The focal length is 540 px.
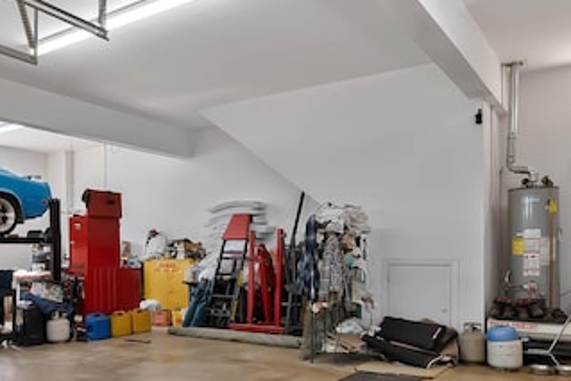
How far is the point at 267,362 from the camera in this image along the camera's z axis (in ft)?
18.8

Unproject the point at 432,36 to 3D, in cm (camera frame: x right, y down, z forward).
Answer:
(116, -124, 496)

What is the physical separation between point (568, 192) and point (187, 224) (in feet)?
20.2

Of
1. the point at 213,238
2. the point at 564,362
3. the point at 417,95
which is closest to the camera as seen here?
the point at 564,362

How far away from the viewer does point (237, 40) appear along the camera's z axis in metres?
6.10

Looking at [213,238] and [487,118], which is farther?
[213,238]

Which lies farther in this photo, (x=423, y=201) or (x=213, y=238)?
(x=213, y=238)

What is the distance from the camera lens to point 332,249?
594 centimetres

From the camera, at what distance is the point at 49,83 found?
708cm

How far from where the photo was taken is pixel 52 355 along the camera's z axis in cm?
584

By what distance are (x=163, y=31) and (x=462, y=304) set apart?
4.71 m

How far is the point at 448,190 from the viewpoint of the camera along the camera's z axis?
7.15 m

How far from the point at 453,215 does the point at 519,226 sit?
27.8 inches

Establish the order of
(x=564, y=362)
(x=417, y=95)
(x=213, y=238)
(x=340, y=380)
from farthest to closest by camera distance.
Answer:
(x=213, y=238), (x=417, y=95), (x=564, y=362), (x=340, y=380)

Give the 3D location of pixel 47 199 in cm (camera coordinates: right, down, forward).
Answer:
(-313, 11, 671)

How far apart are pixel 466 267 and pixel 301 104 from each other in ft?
10.0

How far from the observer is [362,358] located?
6.05m

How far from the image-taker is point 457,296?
6938mm

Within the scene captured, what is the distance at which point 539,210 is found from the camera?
6719mm

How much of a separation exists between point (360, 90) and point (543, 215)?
2623 mm

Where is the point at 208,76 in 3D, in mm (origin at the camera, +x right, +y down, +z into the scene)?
(-1044, -1477, 7200)

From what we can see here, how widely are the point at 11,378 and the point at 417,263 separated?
5010 millimetres

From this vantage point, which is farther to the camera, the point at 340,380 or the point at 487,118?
the point at 487,118
